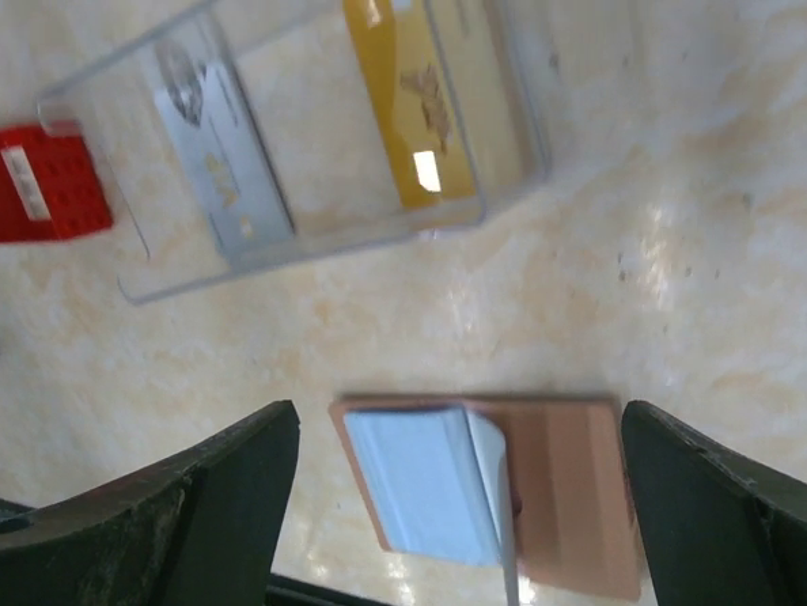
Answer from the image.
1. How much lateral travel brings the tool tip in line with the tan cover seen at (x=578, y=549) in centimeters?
5.5 to the right
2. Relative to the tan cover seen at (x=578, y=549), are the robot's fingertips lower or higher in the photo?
higher
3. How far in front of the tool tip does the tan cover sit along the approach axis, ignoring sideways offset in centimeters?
2.6
